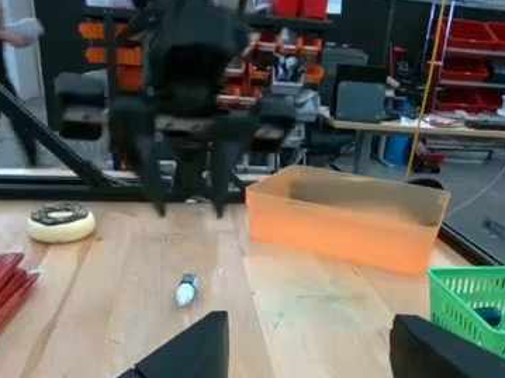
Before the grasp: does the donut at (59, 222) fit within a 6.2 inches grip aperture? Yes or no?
yes
